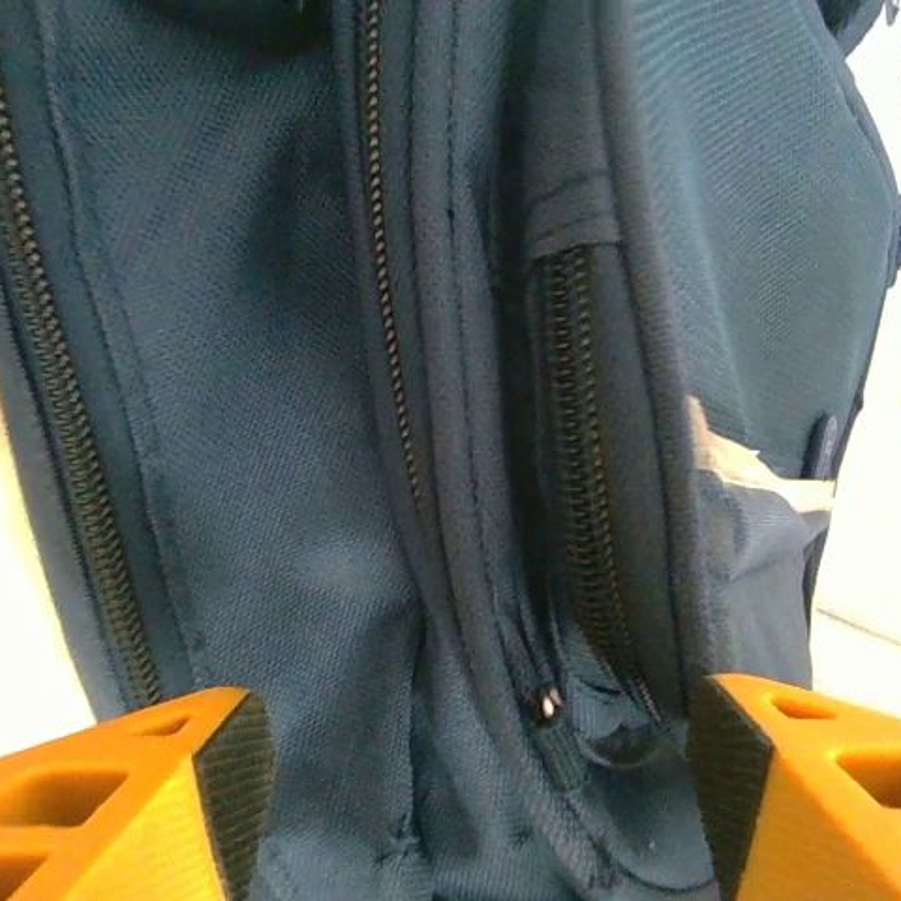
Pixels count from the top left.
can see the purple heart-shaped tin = No.
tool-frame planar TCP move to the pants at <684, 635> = Pants not found.
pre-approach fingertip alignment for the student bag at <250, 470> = Left 1.4 inches / up 0.6 inches.
